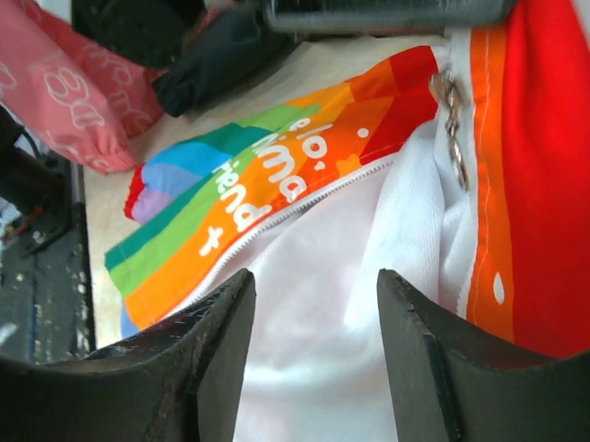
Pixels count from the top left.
the spot at pixel 173,245 z distance from camera (metres)	0.358
depth to the spot at pixel 259,77 (metres)	0.497
distance between the spot at pixel 137,290 and the spot at pixel 281,88 (metres)	0.267
measured depth of the spot at pixel 137,290 (metres)	0.362
closest between the spot at pixel 22,393 and the spot at pixel 361,235	spot at pixel 22,393
